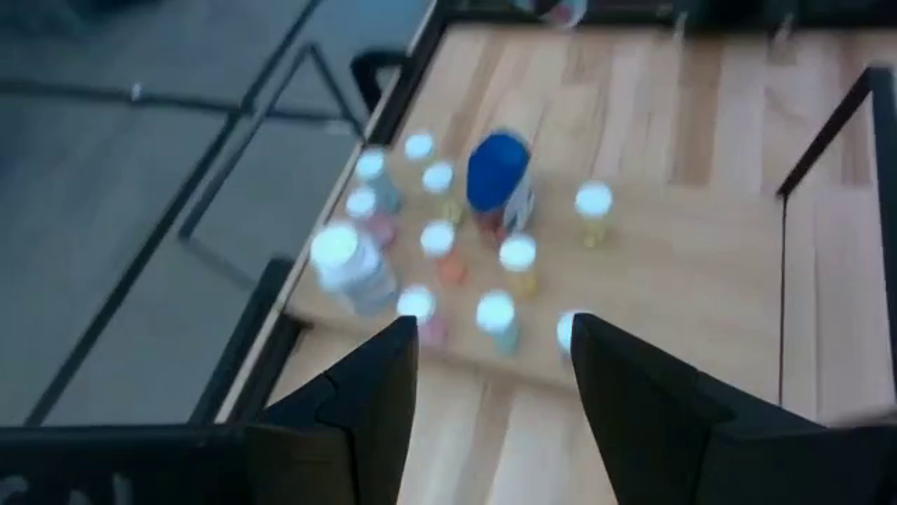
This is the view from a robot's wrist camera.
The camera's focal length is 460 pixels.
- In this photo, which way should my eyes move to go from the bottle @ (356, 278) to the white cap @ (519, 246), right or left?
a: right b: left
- a: right
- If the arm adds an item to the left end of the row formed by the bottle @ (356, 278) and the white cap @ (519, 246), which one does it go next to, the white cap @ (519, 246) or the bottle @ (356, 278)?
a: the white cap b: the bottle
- b: the bottle
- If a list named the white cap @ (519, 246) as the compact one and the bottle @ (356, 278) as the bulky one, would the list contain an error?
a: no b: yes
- a: no
